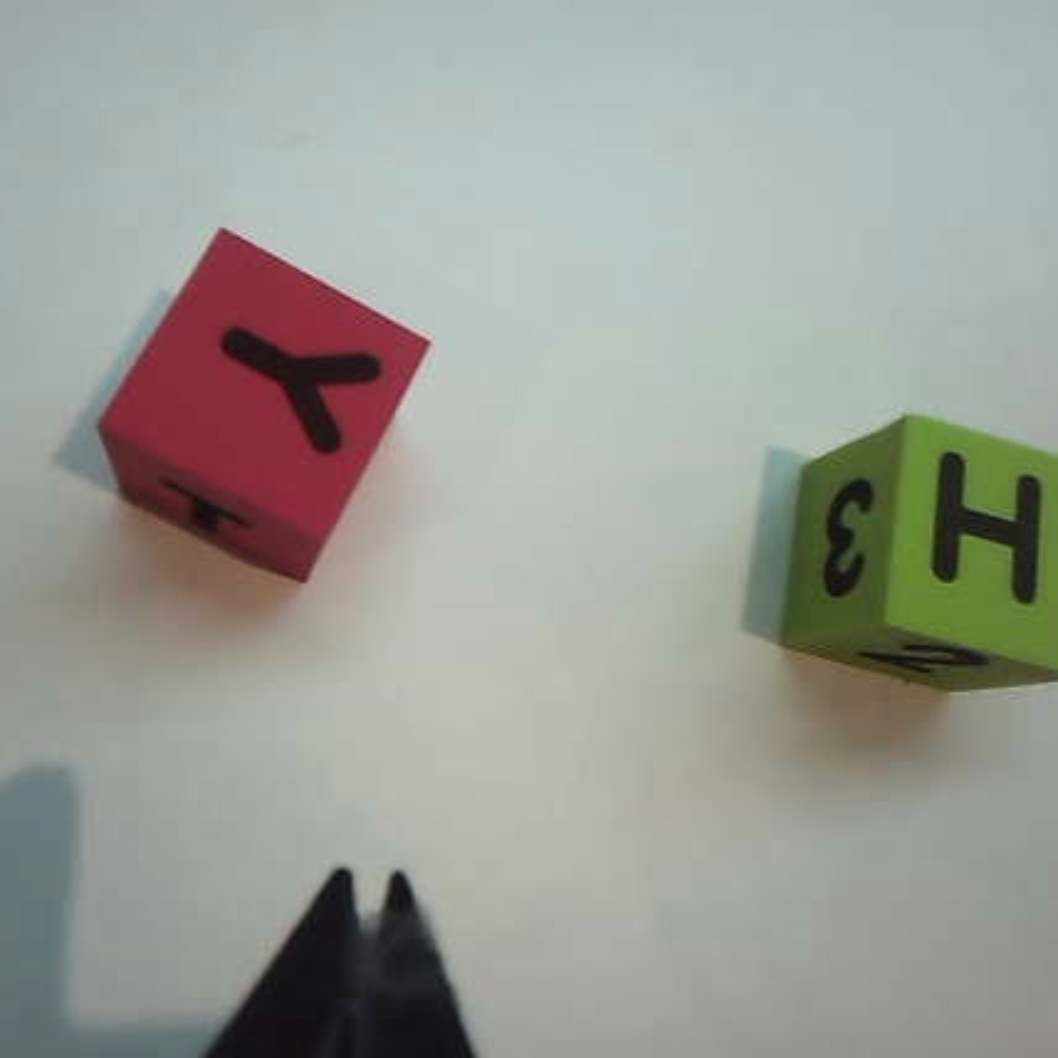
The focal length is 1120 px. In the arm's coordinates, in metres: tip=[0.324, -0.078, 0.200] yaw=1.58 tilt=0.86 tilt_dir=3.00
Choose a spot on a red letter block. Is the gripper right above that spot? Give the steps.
Red letter block: pixel (248, 416)
Spot straight below the gripper: (294, 884)
Error right in the picture ≈ -0.018 m
Error up in the picture ≈ 0.088 m
Picture right, in the arm's axes = (cos(yaw), sin(yaw)) = (cos(1.58), sin(1.58)) = (-0.009, 1.000)
Picture up, in the arm's axes = (-sin(yaw), cos(yaw)) = (-1.000, -0.009)
Move = error right · picture right + error up · picture up = -0.018 · (-0.009, 1.000) + 0.088 · (-1.000, -0.009) = (-0.088, -0.019) m
Target = tip + move = (0.324, -0.078) + (-0.088, -0.019) = (0.236, -0.097) m
Distance to move = √((-0.088)² + (-0.019)²) = 0.090 m
Lined up (within 0.02 m)? 0.090 ≥ 0.02, so no
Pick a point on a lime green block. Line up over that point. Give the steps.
Lime green block: pixel (940, 562)
Spot straight below the gripper: (294, 884)
Error right in the picture ≈ 0.136 m
Error up in the picture ≈ 0.071 m
Picture right, in the arm's axes = (cos(yaw), sin(yaw)) = (cos(1.58), sin(1.58)) = (-0.009, 1.000)
Picture up, in the arm's axes = (-sin(yaw), cos(yaw)) = (-1.000, -0.009)
Move = error right · picture right + error up · picture up = 0.136 · (-0.009, 1.000) + 0.071 · (-1.000, -0.009) = (-0.072, 0.135) m
Target = tip + move = (0.324, -0.078) + (-0.072, 0.135) = (0.252, 0.057) m
Distance to move = √((-0.072)² + 0.135²) = 0.153 m
Lined up already (within 0.02 m)? 0.153 ≥ 0.02, so no
